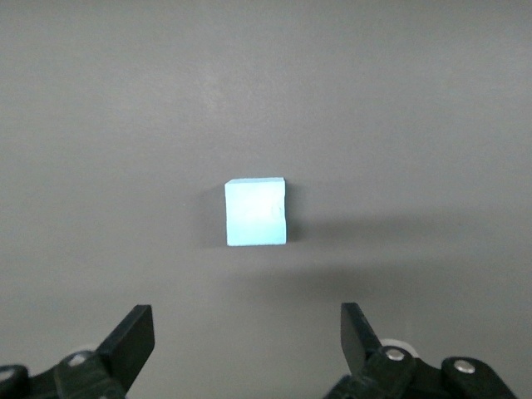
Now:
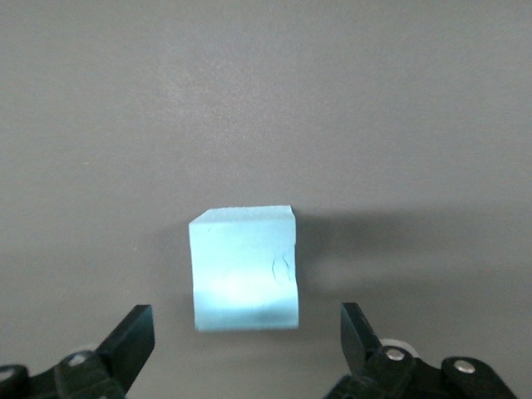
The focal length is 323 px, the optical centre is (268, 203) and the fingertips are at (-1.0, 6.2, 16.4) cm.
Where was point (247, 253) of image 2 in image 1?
[258, 201]
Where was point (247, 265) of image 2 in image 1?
[258, 207]
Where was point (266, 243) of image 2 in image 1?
[269, 195]
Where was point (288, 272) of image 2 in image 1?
[280, 212]
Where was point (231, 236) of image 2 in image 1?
[250, 190]
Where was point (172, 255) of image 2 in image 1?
[208, 209]
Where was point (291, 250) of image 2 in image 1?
[282, 199]
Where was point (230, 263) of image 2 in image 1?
[249, 206]
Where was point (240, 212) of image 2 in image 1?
[252, 180]
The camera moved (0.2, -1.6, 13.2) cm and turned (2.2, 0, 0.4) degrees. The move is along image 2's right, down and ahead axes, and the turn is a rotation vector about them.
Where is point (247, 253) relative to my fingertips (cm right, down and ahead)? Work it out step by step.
Same point in image 1: (258, 201)
Lens distortion: small
With the camera's turn undone = (258, 201) rotated by (-2.2, 0, -0.4) degrees = (258, 213)
Parallax in y = 213 - 253 = -40 px
Pixels from centre = 213 - 203 = 10 px
Depth = (focal length * move down - pixels from centre * move ahead) / parallax = (323 * (-1.6) - 10 * 13.2) / (-40) = (-516.8 - 132) / (-40) = -648.8 / (-40) = 16.2 cm
Right of the camera = (x - centre x) * depth / focal length = (247 - 268) * 16.2 / 323 = -1.1 cm
Down from the camera = (y - centre y) * depth / focal length = (253 - 203) * 16.2 / 323 = 2.5 cm
From the fingertips = (right, down, depth) - fingertips = (-1.1, 2.5, 16.2) - (-1.0, 6.2, 16.4) = (-0.1, -3.7, -0.2) cm
Between the fingers? no
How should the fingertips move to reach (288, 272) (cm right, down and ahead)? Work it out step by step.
Same point in image 1: (280, 212)
Lens distortion: small
With the camera's turn undone = (280, 212) rotated by (-2.2, 0, -0.4) degrees = (280, 224)
Parallax in y = 224 - 272 = -48 px
Pixels from centre = 224 - 203 = 21 px
Depth = (focal length * move down - pixels from centre * move ahead) / parallax = (323 * (-1.6) - 21 * 13.2) / (-48) = (-516.8 - 277.2) / (-48) = -794 / (-48) = 16.5 cm
Right of the camera = (x - centre x) * depth / focal length = (288 - 268) * 16.5 / 323 = 1.0 cm
Down from the camera = (y - centre y) * depth / focal length = (272 - 203) * 16.5 / 323 = 3.5 cm
From the fingertips = (right, down, depth) - fingertips = (1.0, 3.5, 16.5) - (-1.0, 6.2, 16.4) = (2.0, -2.7, 0.1) cm
Between the fingers? no
